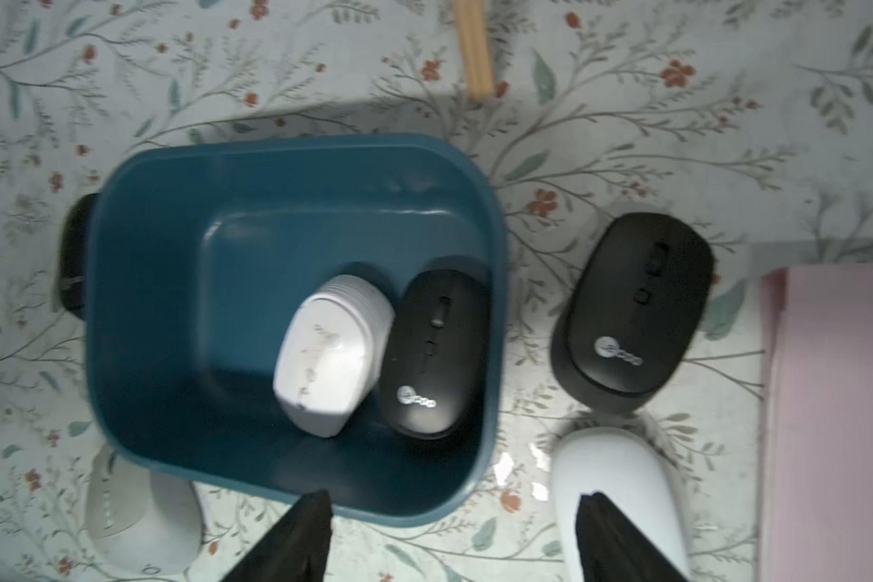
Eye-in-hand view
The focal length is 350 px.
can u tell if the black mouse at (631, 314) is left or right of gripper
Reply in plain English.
Relative to the gripper, the black mouse at (631, 314) is on the right.
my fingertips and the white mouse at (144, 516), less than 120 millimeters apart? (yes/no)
No
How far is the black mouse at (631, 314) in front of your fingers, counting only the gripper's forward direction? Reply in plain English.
The forward offset of the black mouse at (631, 314) from the gripper's fingertips along the gripper's pointing direction is 0.087 meters.
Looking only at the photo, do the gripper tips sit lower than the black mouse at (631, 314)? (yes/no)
Yes.
